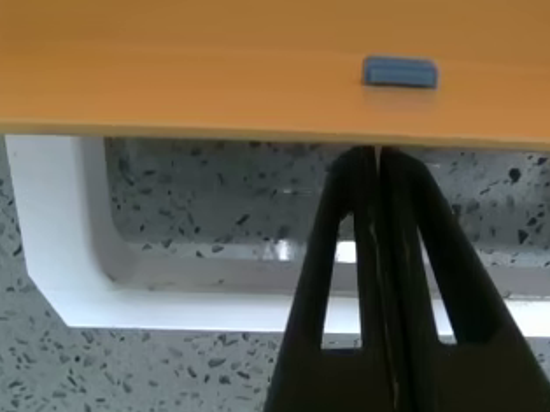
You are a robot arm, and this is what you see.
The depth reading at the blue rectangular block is 108mm.
